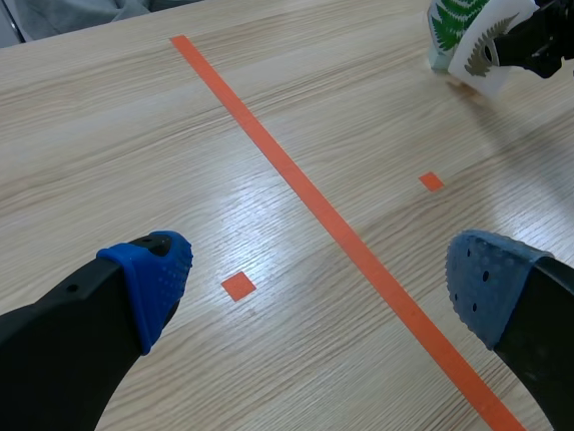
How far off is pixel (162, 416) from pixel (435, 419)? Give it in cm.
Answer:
Approx. 18.2 cm.
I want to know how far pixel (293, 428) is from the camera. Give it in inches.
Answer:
Approx. 9.9 in.
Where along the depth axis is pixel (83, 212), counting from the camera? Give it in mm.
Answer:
Approx. 332 mm.
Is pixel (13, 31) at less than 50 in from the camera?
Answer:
Yes.
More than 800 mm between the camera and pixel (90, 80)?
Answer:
No.
